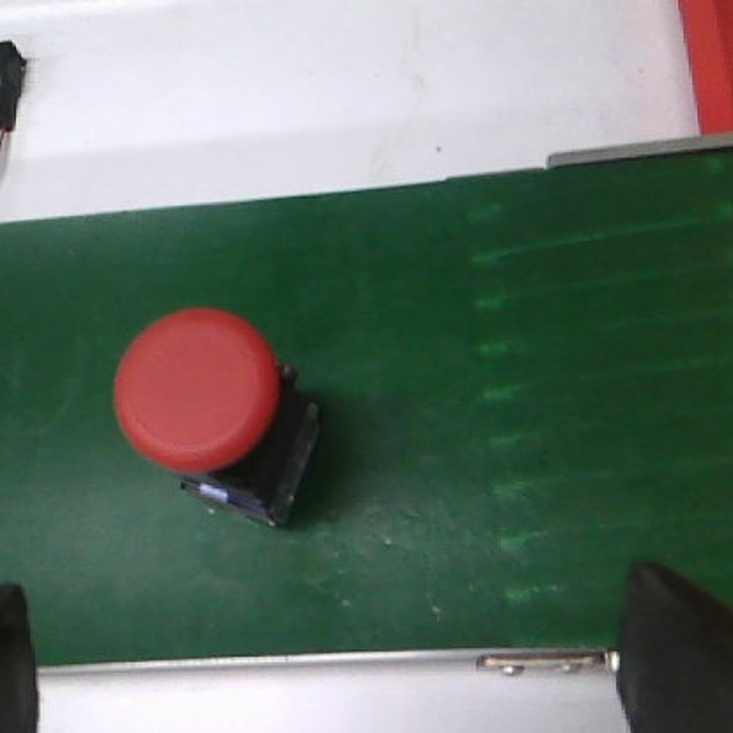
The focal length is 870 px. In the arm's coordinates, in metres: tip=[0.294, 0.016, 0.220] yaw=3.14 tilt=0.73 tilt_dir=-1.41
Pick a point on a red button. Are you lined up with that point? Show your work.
Red button: at (200, 372)
Going straight down, the gripper lands at: (426, 695)
Offset right in the picture ≈ -0.039 m
Offset up in the picture ≈ 0.066 m
Picture right, in the arm's axes = (cos(yaw), sin(yaw)) = (cos(3.14), sin(3.14)) = (-1.000, 0.002)
Picture up, in the arm's axes = (-sin(yaw), cos(yaw)) = (-0.002, -1.000)
Move = offset right · picture right + offset up · picture up = -0.039 · (-1.000, 0.002) + 0.066 · (-0.002, -1.000) = (0.039, -0.066) m
Target = tip + move = (0.294, 0.016) + (0.039, -0.066) = (0.333, -0.050) m
Length of the move = √(0.039² + (-0.066)²) = 0.077 m
Lined up (within 0.02 m)? 0.077 ≥ 0.02, so no
